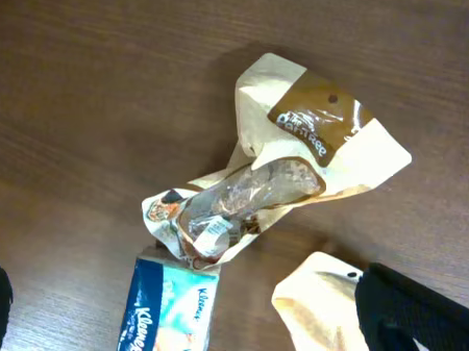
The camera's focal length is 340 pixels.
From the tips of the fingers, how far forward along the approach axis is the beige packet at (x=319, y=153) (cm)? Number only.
19.4
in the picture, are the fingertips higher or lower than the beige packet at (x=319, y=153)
lower
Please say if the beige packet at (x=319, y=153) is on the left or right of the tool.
right
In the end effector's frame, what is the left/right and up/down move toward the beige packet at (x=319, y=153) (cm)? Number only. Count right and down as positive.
[10.9, 4.7]
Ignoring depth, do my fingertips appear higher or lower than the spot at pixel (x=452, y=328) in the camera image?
higher
